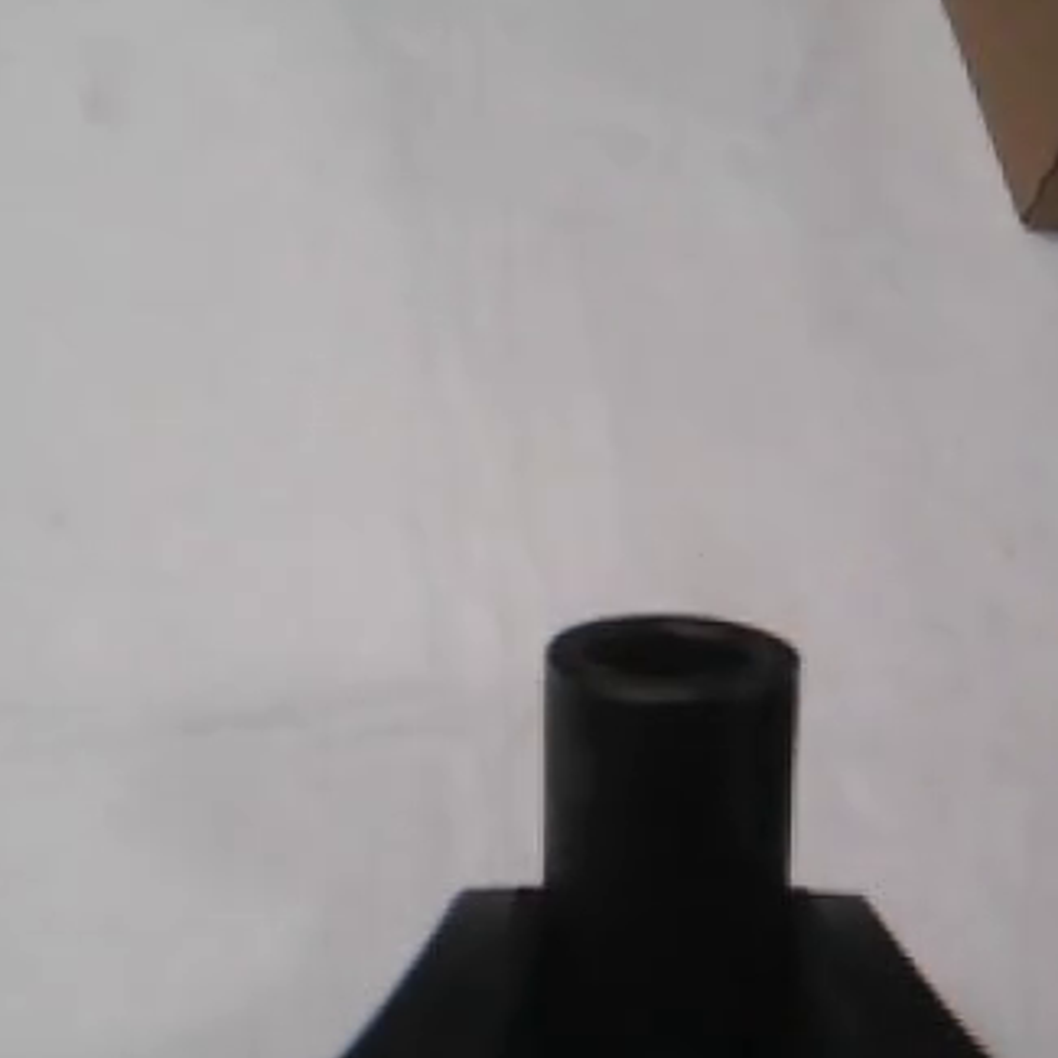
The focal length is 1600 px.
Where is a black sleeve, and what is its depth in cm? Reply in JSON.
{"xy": [668, 857], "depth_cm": 10.9}
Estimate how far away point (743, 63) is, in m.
0.409
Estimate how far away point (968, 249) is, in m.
0.392
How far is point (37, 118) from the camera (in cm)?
34.8
